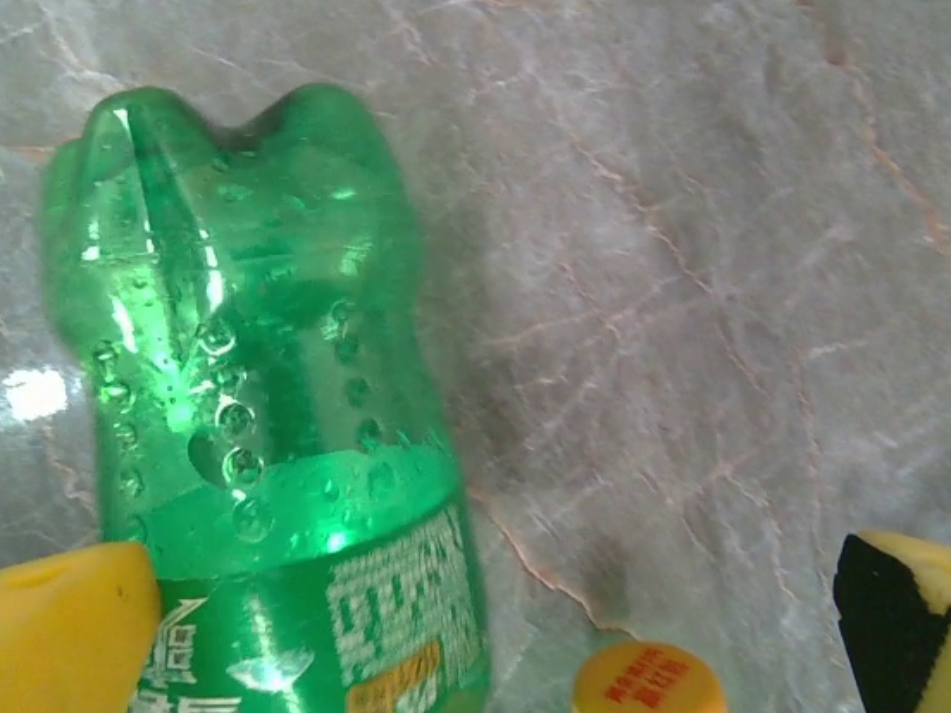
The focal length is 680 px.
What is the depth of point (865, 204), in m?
0.161
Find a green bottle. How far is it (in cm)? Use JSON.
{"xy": [267, 419], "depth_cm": 9.9}
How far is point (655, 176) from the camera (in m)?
0.155
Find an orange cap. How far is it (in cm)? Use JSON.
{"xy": [645, 688], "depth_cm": 13.2}
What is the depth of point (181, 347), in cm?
9.9
